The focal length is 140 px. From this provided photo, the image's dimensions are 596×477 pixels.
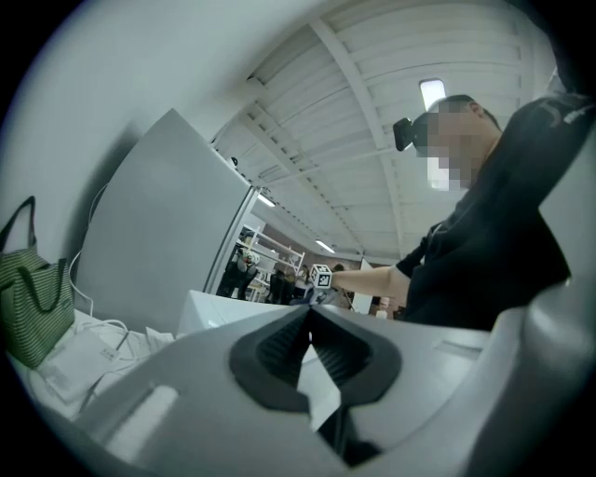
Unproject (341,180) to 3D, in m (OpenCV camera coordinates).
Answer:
(0.686, -1.014, 2.356)

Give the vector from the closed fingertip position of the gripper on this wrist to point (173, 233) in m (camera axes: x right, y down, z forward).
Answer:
(-0.477, -0.068, 0.299)

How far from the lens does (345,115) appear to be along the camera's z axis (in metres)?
1.30

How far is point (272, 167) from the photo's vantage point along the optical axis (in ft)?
8.53

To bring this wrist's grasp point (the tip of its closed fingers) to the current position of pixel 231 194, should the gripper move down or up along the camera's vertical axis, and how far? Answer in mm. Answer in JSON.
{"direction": "up", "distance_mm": 252}

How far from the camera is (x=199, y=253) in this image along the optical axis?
506 mm

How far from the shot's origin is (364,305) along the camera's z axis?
2217 mm

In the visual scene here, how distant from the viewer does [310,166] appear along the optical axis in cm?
229.3

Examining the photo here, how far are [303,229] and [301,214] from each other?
48.4 centimetres

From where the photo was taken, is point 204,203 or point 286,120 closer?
point 204,203

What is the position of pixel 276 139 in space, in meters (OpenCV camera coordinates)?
(-0.412, -1.530, 1.921)

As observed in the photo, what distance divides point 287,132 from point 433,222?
324.3 centimetres

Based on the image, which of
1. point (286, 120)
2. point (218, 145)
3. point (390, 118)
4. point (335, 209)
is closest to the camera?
point (390, 118)

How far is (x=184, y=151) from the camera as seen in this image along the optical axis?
0.38 meters

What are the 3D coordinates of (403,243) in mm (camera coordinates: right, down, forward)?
(2860, 178, 3500)

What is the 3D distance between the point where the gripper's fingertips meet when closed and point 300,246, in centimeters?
438.9

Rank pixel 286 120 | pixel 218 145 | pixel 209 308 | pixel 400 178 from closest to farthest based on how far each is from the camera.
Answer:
pixel 209 308 → pixel 286 120 → pixel 400 178 → pixel 218 145

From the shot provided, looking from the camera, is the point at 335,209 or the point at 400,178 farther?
the point at 335,209

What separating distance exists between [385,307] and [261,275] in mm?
3818

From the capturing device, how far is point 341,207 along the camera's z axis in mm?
3169

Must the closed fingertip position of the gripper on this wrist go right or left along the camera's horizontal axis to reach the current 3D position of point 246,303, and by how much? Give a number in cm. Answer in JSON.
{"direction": "left", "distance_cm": 19.0}

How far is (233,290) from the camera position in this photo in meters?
1.87

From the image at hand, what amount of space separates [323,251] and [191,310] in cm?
442.9

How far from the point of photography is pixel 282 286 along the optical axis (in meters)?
2.59

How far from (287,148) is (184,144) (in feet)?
6.61

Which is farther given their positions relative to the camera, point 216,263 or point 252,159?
point 252,159

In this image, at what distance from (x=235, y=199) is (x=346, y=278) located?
1.989ft
